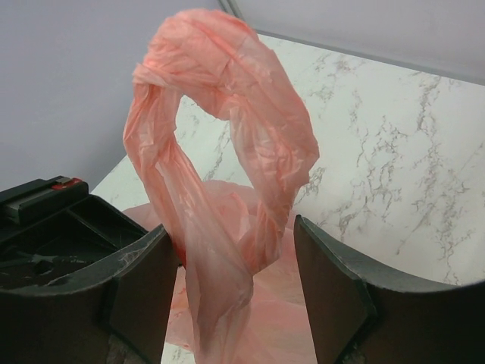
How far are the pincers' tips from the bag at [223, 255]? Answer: 25 millimeters
